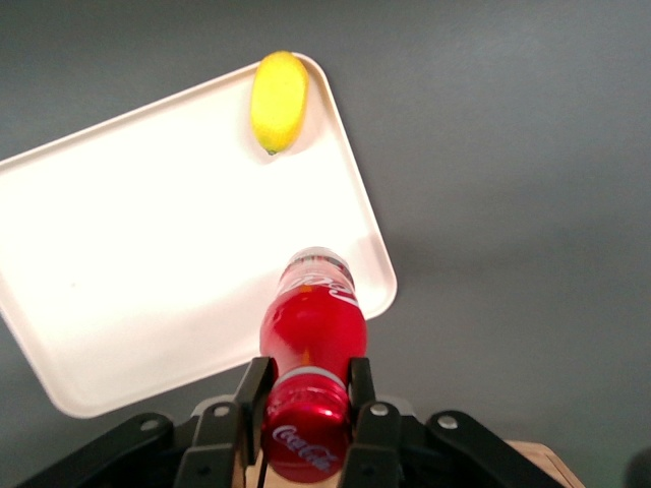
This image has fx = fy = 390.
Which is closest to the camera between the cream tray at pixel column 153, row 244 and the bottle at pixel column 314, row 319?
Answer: bottle
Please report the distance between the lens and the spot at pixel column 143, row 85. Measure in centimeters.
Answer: 35.1
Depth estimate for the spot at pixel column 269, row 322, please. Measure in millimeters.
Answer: 173
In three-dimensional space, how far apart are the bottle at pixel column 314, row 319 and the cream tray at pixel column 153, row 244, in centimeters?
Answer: 27.1
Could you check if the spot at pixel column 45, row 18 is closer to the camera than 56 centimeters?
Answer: Yes.
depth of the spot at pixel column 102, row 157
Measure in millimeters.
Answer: 359
